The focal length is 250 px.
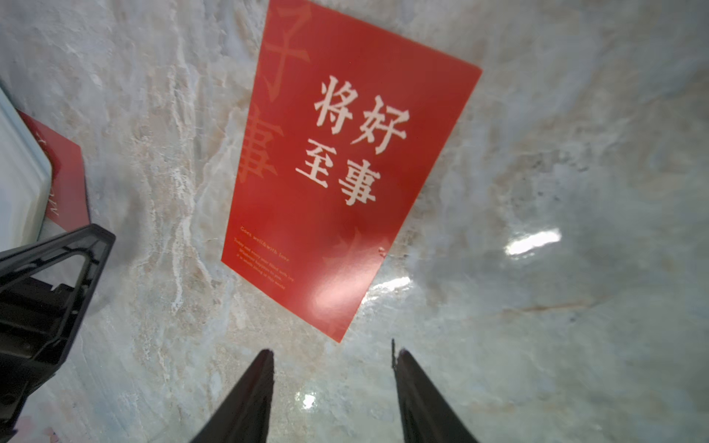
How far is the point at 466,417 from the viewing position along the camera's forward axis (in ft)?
0.450

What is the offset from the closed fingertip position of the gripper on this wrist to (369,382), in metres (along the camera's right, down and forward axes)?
(0.018, 0.044, 0.061)

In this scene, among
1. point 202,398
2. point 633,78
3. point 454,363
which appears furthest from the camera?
point 202,398

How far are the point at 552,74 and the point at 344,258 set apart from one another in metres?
0.111

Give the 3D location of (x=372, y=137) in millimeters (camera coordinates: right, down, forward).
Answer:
(16, -36, 115)

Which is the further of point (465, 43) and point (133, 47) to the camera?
point (133, 47)

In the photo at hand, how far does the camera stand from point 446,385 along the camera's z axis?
0.137 metres

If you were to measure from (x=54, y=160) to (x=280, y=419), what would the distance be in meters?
0.284

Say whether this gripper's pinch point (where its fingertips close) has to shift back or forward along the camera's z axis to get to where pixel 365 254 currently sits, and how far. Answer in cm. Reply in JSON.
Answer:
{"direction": "forward", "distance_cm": 3.7}

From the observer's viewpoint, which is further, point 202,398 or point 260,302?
point 202,398

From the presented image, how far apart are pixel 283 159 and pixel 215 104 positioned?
1.98 inches

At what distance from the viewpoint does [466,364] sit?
0.128 meters

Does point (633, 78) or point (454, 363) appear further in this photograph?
point (454, 363)

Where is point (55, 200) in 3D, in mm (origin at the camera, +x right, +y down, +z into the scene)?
(-265, -19, 232)

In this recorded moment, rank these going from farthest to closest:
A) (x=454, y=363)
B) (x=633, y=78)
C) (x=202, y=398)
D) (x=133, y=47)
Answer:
(x=202, y=398) > (x=133, y=47) > (x=454, y=363) > (x=633, y=78)

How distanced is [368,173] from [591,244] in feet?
0.303

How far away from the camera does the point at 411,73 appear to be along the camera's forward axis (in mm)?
102

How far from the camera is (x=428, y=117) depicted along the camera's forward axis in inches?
4.10

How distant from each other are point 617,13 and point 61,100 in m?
0.324

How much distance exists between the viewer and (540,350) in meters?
0.113

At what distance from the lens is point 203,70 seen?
0.452ft

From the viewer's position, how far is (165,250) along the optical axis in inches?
7.61

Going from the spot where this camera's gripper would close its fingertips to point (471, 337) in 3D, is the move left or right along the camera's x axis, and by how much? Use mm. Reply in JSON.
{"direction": "right", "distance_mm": 65}

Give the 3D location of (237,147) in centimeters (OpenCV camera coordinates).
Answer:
(-5.8, -4.0, 14.3)

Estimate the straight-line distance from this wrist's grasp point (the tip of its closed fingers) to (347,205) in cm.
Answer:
6.7

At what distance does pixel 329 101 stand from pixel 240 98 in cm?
5.2

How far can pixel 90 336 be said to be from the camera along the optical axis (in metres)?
0.291
